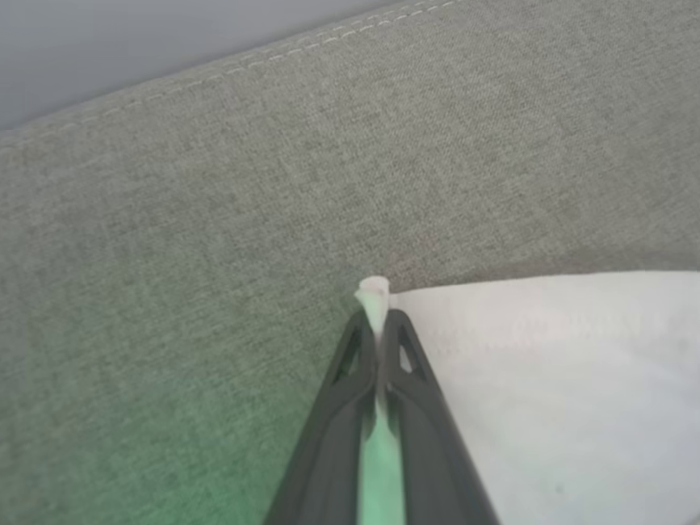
Please tell me the depth of point [681, 377] as seen from the camera. 10.4 centimetres
Checking: how far is point [605, 251] from point [247, 188]? 11.2 centimetres
Does point [380, 241] fall at a range of less than 26 centimetres from the camera? Write 1 for yes and 0 for no. 1
Depth of point [247, 188] from the viewer? 11.6 centimetres
Give me the range from the camera to point [317, 160]. 11.9 centimetres
How much distance separates the camera from point [605, 251]? 11.8 centimetres
what is distance between point [46, 393] and point [380, 241] 9.3 centimetres
what is distance of point [46, 393] to the camera 10.1 centimetres
